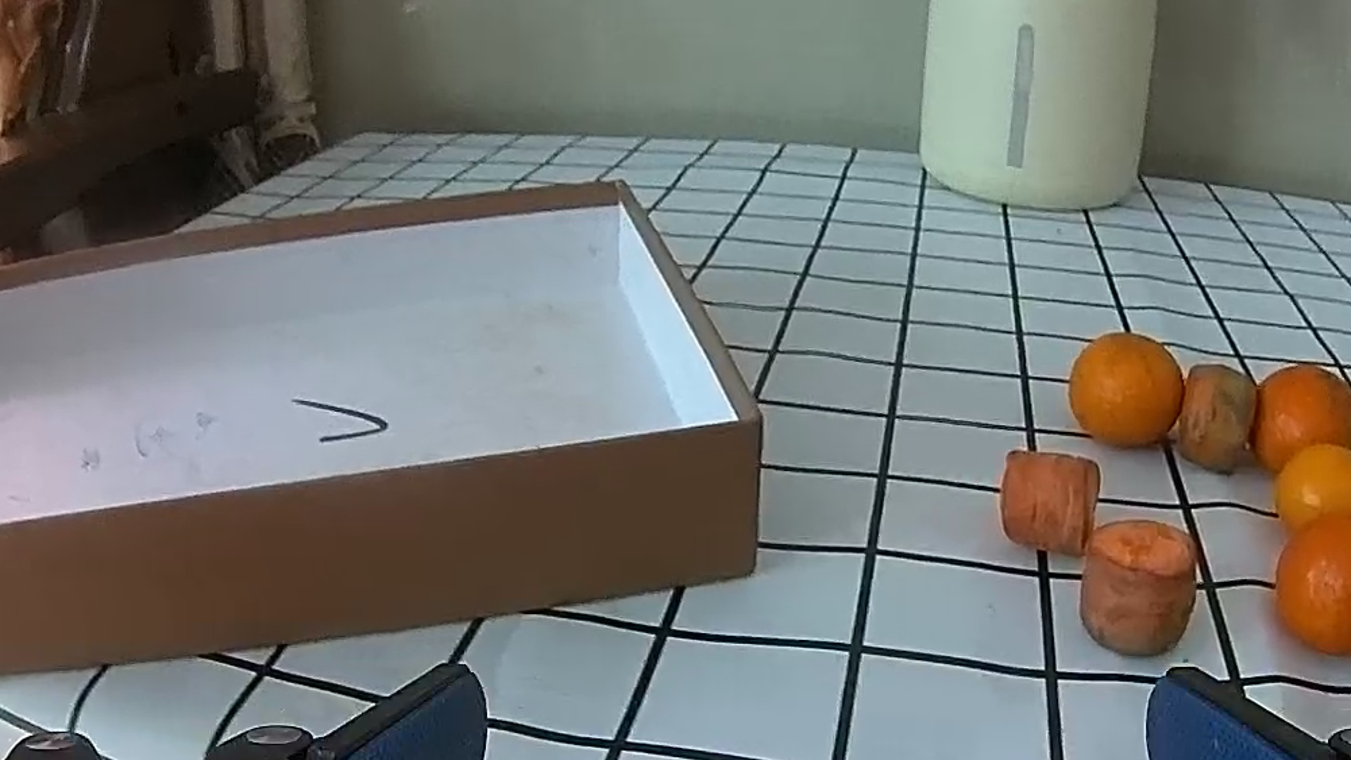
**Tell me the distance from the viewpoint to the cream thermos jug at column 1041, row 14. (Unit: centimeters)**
49.6 centimeters

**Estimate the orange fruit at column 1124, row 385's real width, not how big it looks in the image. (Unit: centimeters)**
3.8 centimeters

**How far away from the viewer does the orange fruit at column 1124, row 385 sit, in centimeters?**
31.2 centimeters

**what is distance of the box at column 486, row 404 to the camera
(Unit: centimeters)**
33.2 centimeters

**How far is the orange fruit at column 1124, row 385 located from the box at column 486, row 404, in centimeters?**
21.2 centimeters

